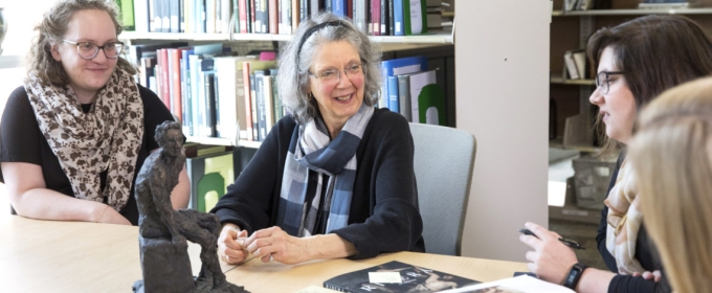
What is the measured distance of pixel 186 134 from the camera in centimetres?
341

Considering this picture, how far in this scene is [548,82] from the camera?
260 cm

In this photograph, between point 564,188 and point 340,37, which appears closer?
point 340,37

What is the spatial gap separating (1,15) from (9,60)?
0.66m

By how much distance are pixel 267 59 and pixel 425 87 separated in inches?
30.0

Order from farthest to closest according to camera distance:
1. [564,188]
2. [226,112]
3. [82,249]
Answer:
[564,188]
[226,112]
[82,249]

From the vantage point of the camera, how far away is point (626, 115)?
1.62 meters

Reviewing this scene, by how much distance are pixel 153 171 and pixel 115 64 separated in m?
1.18

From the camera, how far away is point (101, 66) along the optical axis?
240 centimetres

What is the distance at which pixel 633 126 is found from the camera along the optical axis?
162 cm

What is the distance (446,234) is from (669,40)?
2.73 feet

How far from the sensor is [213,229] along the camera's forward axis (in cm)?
151

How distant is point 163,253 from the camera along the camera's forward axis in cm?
144

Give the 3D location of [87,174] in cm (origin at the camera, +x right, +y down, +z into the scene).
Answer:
(-83, 9, 237)

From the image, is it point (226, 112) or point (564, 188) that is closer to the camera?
point (226, 112)

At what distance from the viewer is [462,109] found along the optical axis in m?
2.64

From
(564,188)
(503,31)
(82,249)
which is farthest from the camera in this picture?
(564,188)

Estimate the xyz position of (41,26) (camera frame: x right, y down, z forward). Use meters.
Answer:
(-1.00, -0.38, 2.43)

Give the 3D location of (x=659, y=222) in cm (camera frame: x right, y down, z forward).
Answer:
(30, 8, 77)

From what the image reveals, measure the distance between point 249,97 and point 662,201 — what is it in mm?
2524

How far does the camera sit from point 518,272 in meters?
1.61

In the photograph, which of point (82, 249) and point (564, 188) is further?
point (564, 188)

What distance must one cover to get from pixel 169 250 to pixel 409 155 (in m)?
0.79
